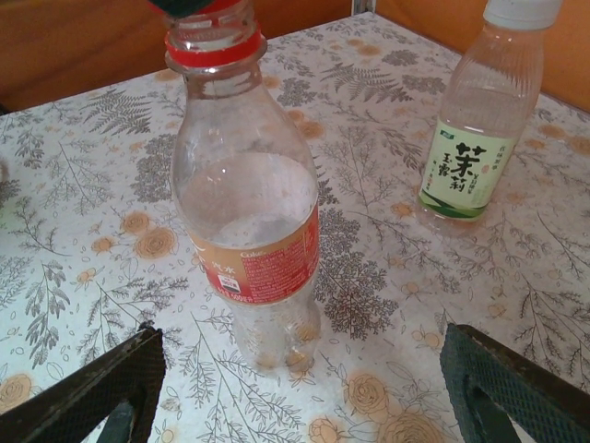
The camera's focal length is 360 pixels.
**Which has the larger depth value, pixel x=521, y=14 or the floral-patterned table at x=92, y=184?**
the floral-patterned table at x=92, y=184

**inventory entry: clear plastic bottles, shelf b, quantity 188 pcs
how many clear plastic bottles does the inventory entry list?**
the entry lists 188 pcs.

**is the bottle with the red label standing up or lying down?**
it's standing upright.

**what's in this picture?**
two clear plastic bottles, one with a red label and one with a green and white label, stand on a floral-patterned surface with dark gripper fingers reaching in from the bottom.

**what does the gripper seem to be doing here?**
probably reaching for a bottle

